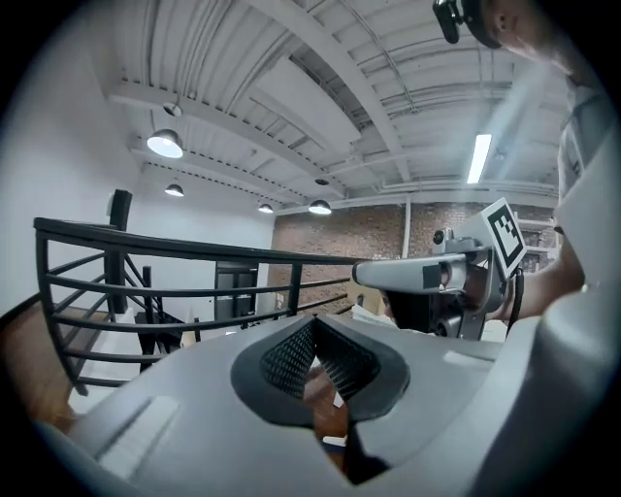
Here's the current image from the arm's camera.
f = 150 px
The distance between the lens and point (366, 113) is 161.2 cm.
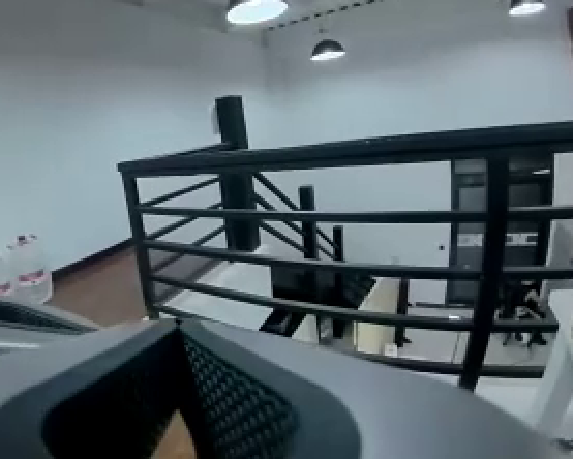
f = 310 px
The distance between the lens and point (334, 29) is 525.1 cm.
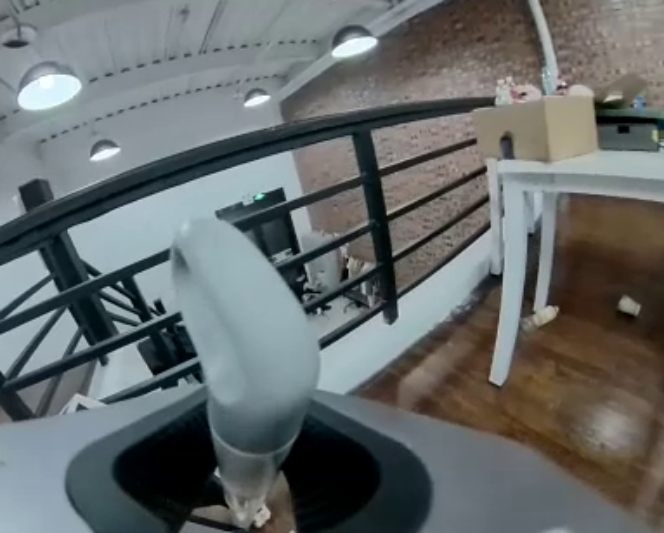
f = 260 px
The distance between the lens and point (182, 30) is 226.0 cm.
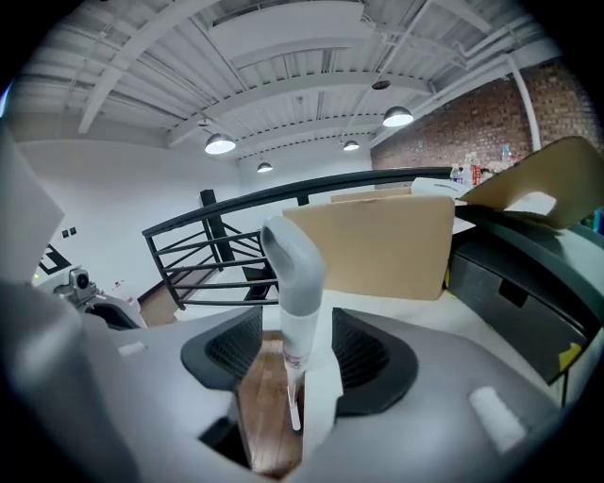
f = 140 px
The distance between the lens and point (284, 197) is 76.0 cm.
